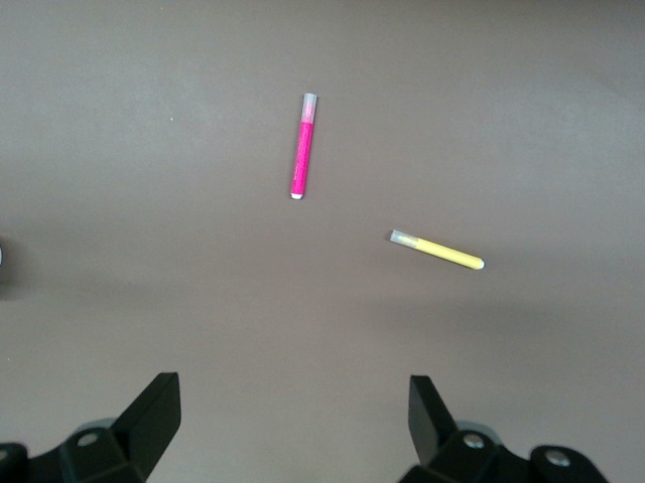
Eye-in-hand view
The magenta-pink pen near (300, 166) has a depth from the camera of 0.508 meters.
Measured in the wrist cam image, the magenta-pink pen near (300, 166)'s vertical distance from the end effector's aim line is 0.119 meters up.
